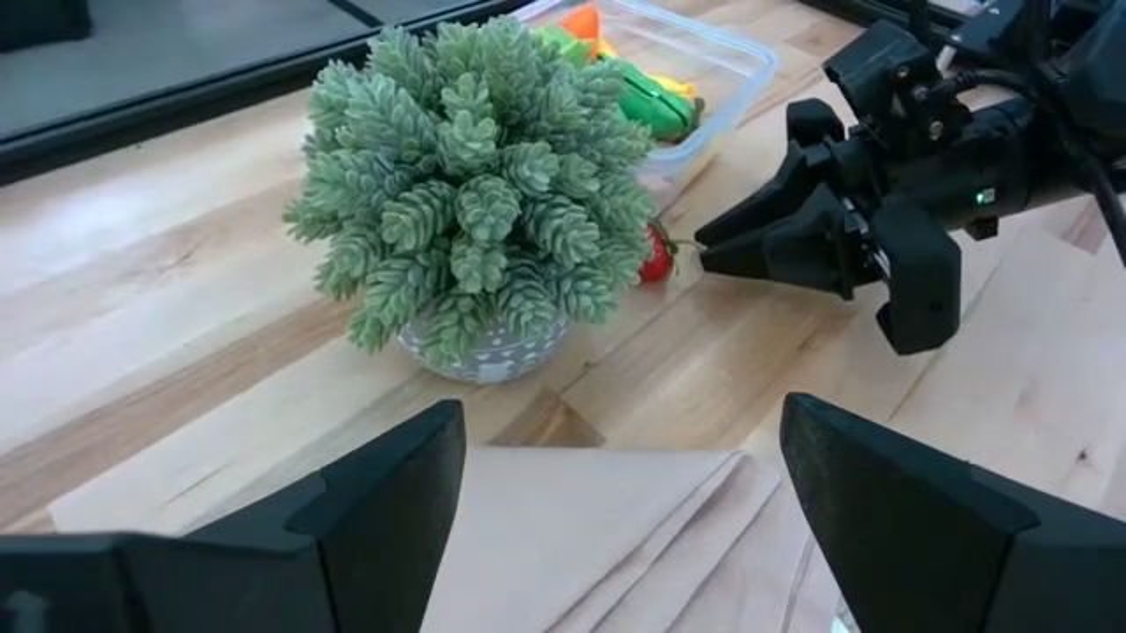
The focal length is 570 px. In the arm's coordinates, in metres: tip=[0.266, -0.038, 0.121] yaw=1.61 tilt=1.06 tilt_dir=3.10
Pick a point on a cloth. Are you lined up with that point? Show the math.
Cloth: at (581, 526)
Going straight down, the gripper lands at: (554, 588)
Error right in the picture ≈ 0.009 m
Error up in the picture ≈ 0.023 m
Picture right, in the arm's axes = (cos(yaw), sin(yaw)) = (cos(1.61), sin(1.61)) = (-0.039, 0.999)
Picture up, in the arm's axes = (-sin(yaw), cos(yaw)) = (-0.999, -0.039)
Move = error right * picture right + error up * picture up = 0.009 * (-0.039, 0.999) + 0.023 * (-0.999, -0.039) = (-0.023, 0.008) m
New position = tip + move = (0.266, -0.038) + (-0.023, 0.008) = (0.243, -0.030) m
Distance to move = sqrt((-0.023)^2 + 0.008^2) = 0.024 m
Lined up (within 0.02 m)? 0.024 >= 0.02, so no
